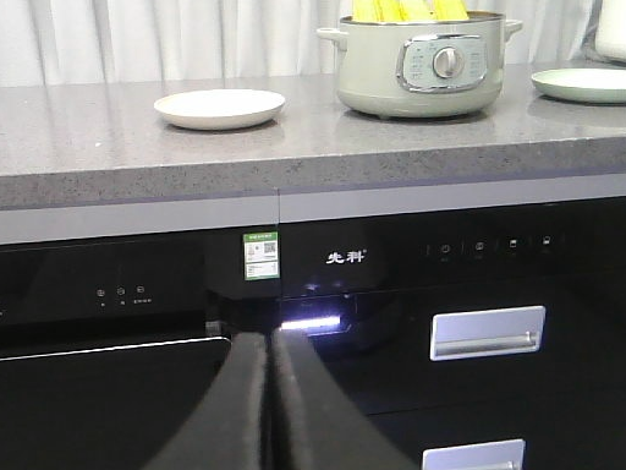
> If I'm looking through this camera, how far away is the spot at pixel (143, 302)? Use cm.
Maybe 76.1 centimeters.
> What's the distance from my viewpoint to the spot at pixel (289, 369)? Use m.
0.099 meters from the camera.
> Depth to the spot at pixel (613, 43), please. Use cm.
Estimated at 130.7 centimeters.
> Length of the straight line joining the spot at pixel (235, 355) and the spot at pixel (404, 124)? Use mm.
About 781 millimeters apart.
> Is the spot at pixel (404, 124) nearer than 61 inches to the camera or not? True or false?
True.
